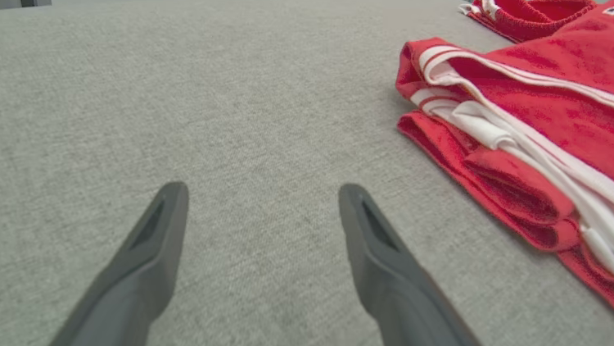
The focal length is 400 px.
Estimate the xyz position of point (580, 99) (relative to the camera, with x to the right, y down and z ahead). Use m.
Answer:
(0.127, -0.034, 0.194)

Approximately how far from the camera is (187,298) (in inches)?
4.57

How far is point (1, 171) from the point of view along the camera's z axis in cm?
13.3

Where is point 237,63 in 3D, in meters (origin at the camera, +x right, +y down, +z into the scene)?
(-0.039, -0.061, 0.219)

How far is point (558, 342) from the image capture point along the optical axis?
0.14 meters

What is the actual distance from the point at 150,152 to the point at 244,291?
0.07 m

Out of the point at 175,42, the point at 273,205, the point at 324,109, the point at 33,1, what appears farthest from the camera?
the point at 33,1

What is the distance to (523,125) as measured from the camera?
0.18 meters

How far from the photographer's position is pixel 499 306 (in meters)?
0.14

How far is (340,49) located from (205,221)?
0.17 meters

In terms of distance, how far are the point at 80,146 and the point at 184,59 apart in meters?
0.08

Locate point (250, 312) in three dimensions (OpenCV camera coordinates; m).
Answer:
(-0.017, 0.041, 0.117)

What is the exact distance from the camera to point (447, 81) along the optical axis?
194 mm

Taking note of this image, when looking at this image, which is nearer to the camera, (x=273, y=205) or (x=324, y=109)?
(x=273, y=205)

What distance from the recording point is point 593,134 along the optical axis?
18.7cm

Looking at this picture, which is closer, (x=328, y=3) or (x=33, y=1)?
(x=328, y=3)

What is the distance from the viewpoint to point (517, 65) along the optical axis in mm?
214

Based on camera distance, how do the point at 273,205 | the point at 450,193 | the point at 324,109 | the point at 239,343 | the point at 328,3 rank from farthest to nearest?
the point at 328,3 → the point at 324,109 → the point at 450,193 → the point at 273,205 → the point at 239,343

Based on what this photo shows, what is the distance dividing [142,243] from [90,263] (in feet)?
0.15

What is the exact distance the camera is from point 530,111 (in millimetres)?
195

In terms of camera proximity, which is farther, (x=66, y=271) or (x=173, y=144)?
(x=173, y=144)

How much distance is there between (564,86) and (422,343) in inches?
7.01

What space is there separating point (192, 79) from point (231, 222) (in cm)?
9.4
